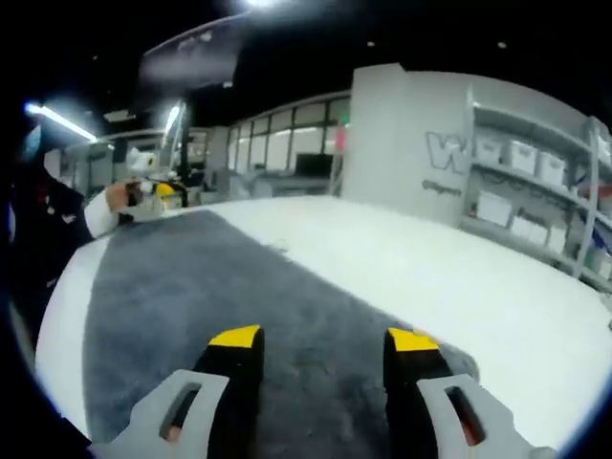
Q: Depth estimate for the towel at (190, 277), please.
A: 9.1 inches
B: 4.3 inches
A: A: 9.1 inches
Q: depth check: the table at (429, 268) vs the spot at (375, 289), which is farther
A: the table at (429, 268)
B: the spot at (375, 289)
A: A: the table at (429, 268)
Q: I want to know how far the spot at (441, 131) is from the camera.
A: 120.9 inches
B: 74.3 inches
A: B: 74.3 inches
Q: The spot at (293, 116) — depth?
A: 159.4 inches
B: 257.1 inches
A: A: 159.4 inches
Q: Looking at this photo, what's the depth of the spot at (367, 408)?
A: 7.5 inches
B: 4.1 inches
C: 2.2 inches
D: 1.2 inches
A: B: 4.1 inches
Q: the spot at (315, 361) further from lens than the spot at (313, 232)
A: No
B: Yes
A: A: No
